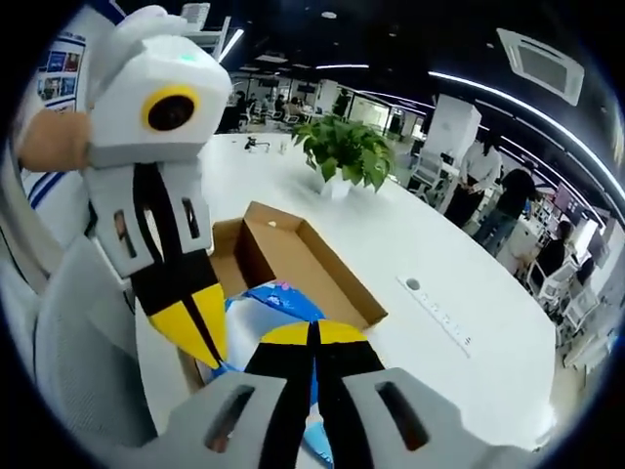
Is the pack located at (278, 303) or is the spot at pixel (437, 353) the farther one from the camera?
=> The spot at pixel (437, 353).
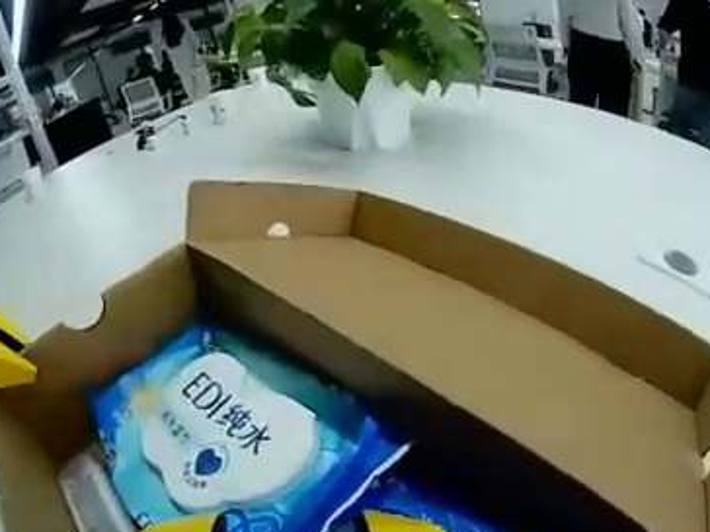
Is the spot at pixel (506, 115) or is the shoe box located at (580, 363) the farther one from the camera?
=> The spot at pixel (506, 115).
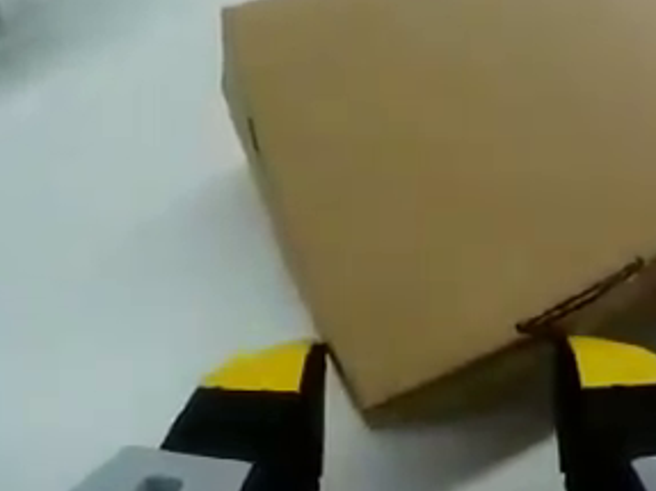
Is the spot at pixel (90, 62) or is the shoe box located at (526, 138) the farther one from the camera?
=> The spot at pixel (90, 62).
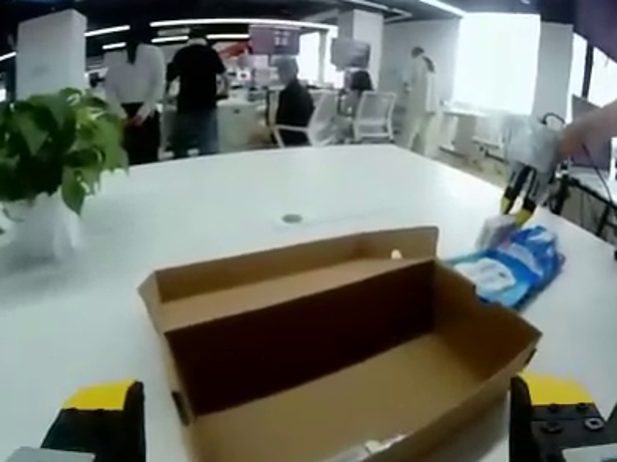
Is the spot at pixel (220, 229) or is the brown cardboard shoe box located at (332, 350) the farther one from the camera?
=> The spot at pixel (220, 229).
